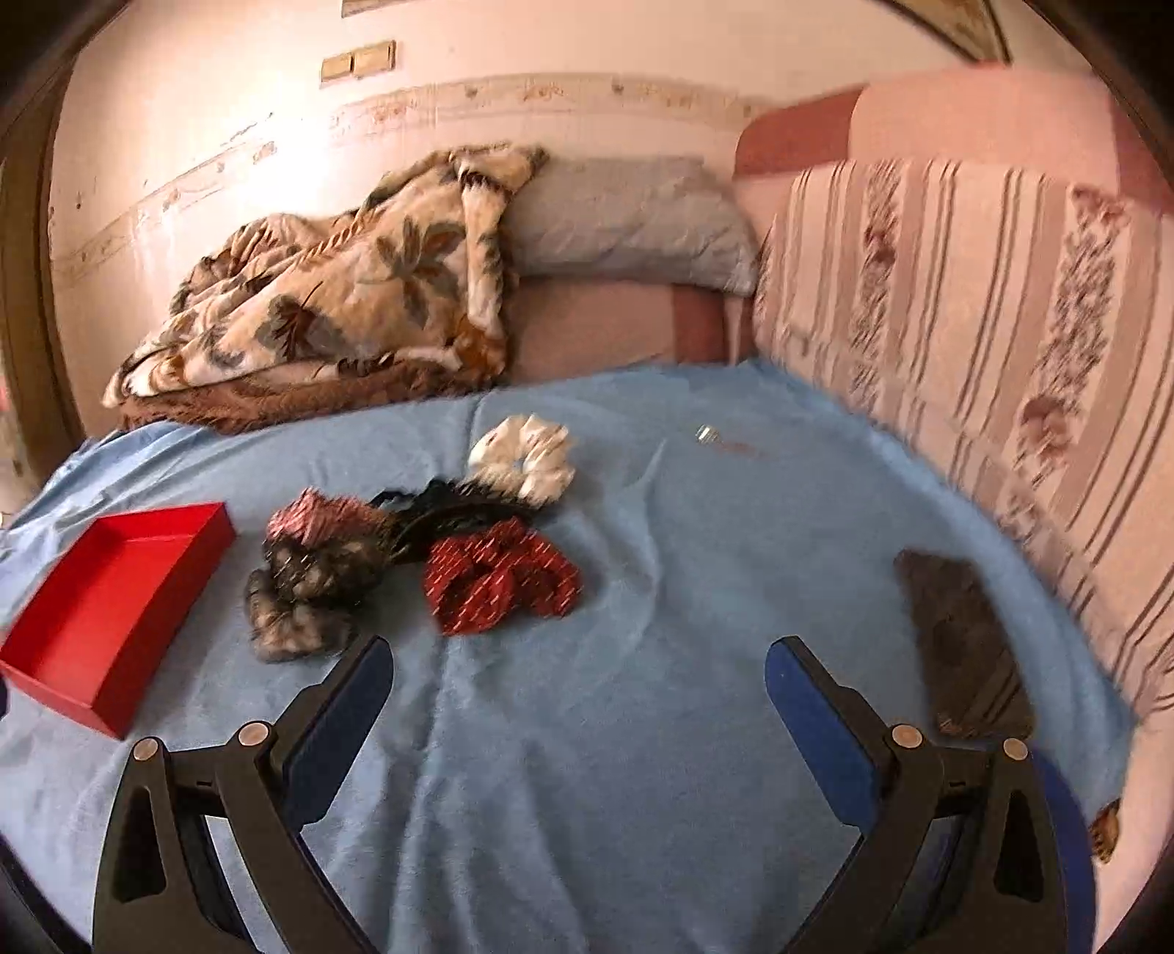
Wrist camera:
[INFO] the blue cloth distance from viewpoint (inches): 6.8
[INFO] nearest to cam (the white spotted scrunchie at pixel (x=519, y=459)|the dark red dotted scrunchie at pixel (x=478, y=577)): dark red dotted scrunchie
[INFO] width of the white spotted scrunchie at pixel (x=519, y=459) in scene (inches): 3.2
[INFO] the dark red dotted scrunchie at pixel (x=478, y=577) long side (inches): 3.4
